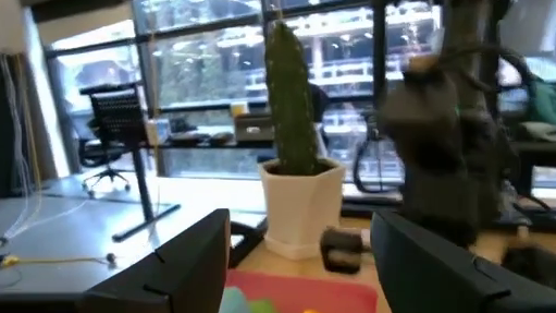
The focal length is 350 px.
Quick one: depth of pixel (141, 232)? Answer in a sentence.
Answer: I'd estimate 2.84 m.
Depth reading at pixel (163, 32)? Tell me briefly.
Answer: About 3.94 m from the camera.
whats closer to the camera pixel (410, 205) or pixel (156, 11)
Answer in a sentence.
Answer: The closer one is pixel (410, 205).
